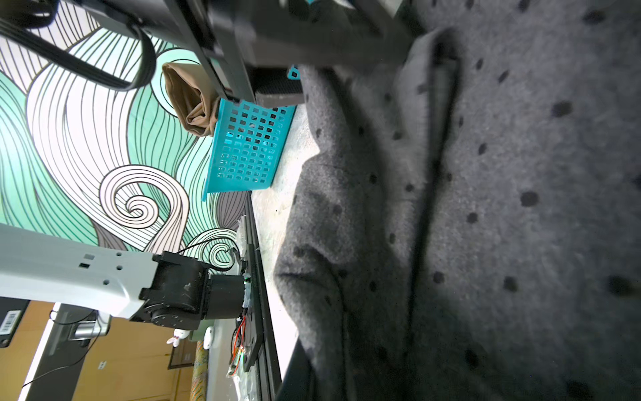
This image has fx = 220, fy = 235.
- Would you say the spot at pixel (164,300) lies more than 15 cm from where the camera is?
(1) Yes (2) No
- (1) Yes
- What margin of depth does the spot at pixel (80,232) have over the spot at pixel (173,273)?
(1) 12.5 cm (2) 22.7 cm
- (2) 22.7 cm
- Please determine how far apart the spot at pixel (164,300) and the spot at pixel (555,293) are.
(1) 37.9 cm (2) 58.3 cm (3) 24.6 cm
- (1) 37.9 cm
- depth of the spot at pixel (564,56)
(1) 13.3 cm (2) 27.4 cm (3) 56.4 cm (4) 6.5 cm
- (4) 6.5 cm
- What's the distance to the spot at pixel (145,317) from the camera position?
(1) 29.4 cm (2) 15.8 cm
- (1) 29.4 cm
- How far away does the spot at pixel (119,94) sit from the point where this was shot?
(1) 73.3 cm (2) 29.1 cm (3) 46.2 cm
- (3) 46.2 cm
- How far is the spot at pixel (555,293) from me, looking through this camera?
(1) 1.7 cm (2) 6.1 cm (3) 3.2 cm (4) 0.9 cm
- (2) 6.1 cm
